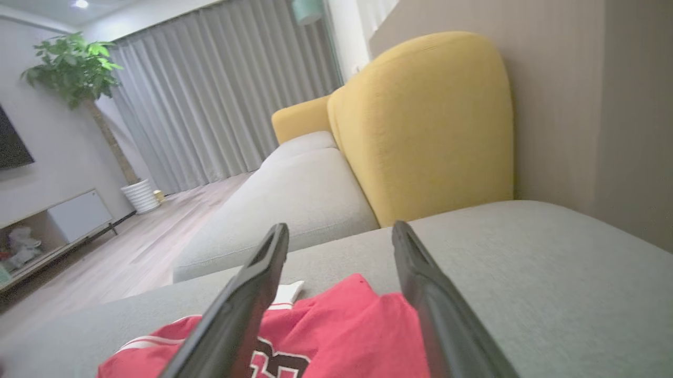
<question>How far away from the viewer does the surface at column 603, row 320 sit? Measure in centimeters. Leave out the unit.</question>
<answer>21.3</answer>
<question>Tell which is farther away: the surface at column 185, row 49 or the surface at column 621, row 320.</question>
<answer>surface at column 185, row 49</answer>
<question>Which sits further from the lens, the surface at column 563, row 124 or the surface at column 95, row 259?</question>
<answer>surface at column 95, row 259</answer>
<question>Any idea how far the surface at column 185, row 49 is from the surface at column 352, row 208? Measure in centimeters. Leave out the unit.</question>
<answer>381.2</answer>
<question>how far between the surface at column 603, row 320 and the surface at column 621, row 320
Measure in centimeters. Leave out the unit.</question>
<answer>1.4</answer>
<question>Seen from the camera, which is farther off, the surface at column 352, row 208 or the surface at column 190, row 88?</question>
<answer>surface at column 190, row 88</answer>
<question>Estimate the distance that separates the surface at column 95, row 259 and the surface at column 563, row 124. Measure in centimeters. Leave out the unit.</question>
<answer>284.2</answer>
